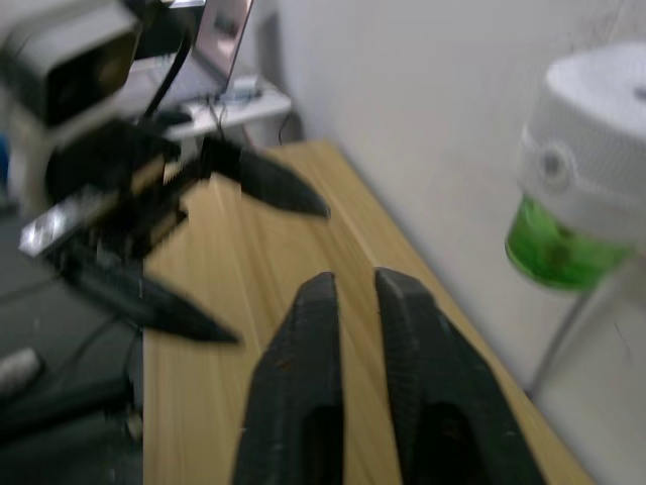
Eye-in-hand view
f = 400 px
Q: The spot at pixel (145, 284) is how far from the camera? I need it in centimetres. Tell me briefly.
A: Maybe 14.3 centimetres.
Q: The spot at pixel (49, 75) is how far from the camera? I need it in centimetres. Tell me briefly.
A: Maybe 12.5 centimetres.
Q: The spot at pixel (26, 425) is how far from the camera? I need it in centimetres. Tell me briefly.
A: Maybe 79.0 centimetres.
